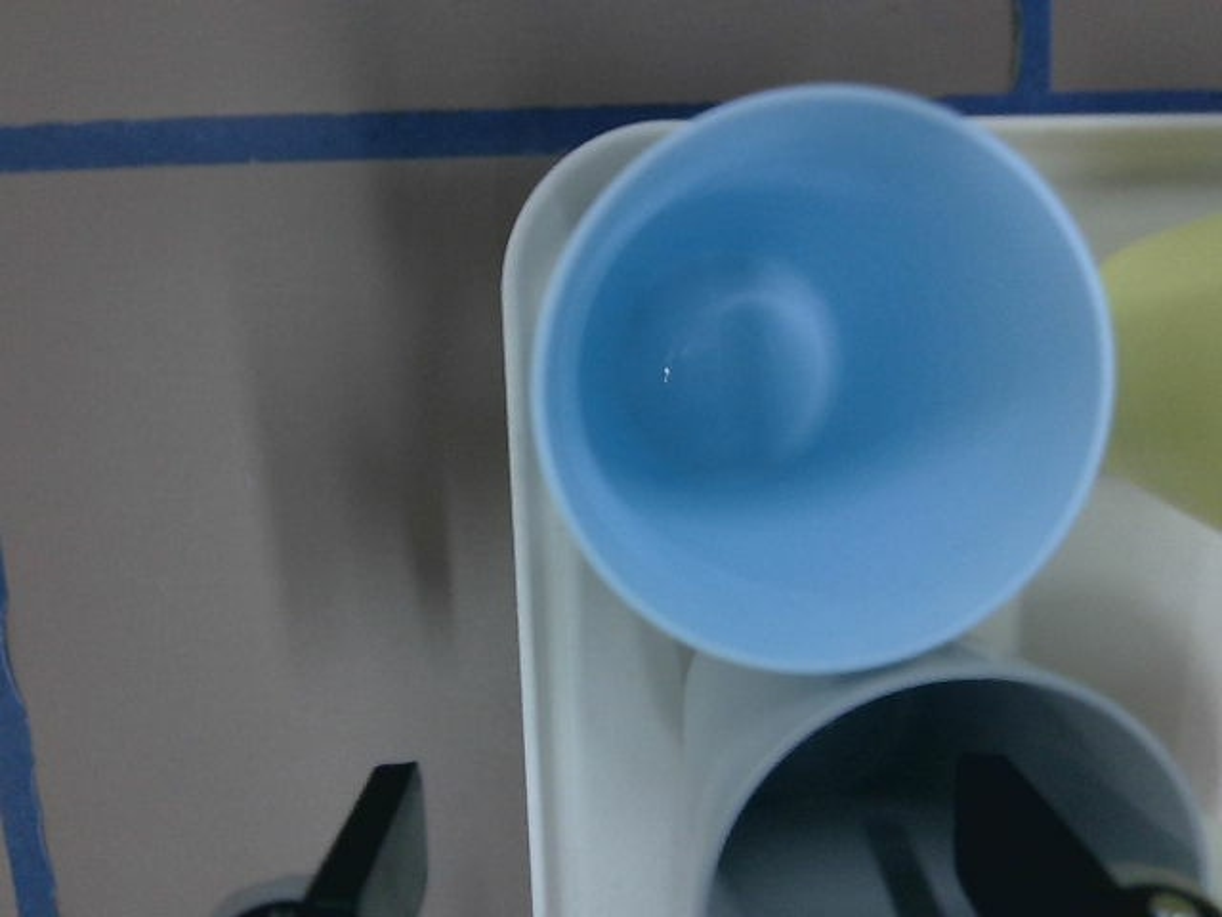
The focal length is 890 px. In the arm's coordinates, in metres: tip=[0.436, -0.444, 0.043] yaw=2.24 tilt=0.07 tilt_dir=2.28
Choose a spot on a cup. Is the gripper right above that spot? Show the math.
Cup: pixel (841, 767)
Going straight down, the gripper lands at: (685, 779)
Error right in the image ≈ 0.043 m
Error up in the image ≈ -0.020 m
Image right, in the arm's axes = (cos(yaw), sin(yaw)) = (cos(2.24), sin(2.24)) = (-0.620, 0.784)
Image up, in the arm's axes = (-sin(yaw), cos(yaw)) = (-0.784, -0.620)
Move = error right × image right + error up × image up = 0.043 × (-0.620, 0.784) + (-0.020) × (-0.784, -0.620) = (-0.011, 0.046) m
Target = tip + move = (0.436, -0.444) + (-0.011, 0.046) = (0.425, -0.398) m
Length of the move = √((-0.011)² + 0.046²) = 0.047 m
Lined up (within 0.02 m)? 0.047 ≥ 0.02, so no
